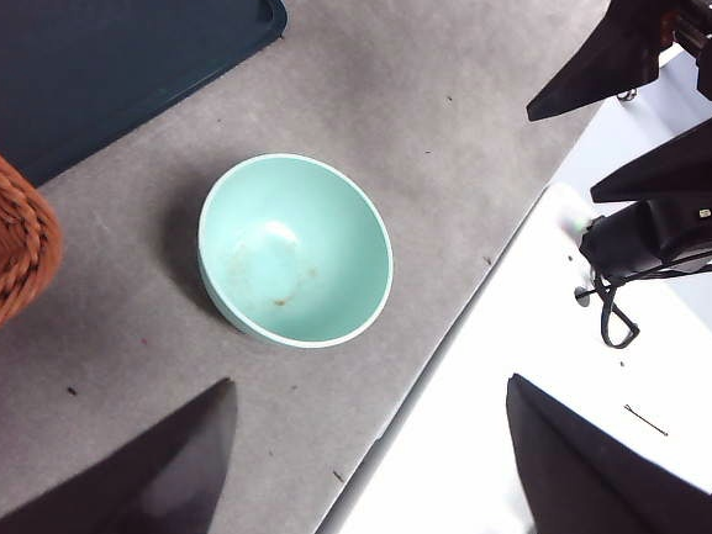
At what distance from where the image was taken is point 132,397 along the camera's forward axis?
310mm

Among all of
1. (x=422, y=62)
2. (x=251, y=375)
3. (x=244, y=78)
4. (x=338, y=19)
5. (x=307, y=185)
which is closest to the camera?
(x=251, y=375)

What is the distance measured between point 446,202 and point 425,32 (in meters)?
0.182

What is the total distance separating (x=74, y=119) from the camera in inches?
13.48

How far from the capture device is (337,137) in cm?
44.0

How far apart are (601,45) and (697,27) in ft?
0.135

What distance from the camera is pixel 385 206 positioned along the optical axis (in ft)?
1.445

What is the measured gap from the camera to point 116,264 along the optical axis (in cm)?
32.9

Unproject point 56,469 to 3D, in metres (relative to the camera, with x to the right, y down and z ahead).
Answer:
(-0.147, 0.099, 0.283)

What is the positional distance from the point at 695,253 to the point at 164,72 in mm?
422

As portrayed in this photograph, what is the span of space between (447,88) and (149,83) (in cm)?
27.1

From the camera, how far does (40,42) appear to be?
0.348 m

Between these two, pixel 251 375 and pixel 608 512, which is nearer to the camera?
pixel 608 512

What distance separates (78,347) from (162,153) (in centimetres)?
13.3

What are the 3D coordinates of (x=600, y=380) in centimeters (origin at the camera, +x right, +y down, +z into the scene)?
(21.2, 9.9, 48.4)

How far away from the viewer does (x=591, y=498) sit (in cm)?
8.3

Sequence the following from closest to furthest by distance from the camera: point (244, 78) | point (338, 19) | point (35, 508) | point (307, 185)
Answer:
point (35, 508) < point (307, 185) < point (244, 78) < point (338, 19)

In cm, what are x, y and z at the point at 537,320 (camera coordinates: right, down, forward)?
(15.4, 4.5, 47.4)

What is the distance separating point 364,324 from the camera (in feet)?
1.049

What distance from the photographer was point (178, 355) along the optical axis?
0.328m

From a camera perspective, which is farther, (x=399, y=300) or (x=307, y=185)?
(x=399, y=300)

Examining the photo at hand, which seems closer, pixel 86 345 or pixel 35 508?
pixel 35 508

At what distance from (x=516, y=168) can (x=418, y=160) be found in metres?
0.115
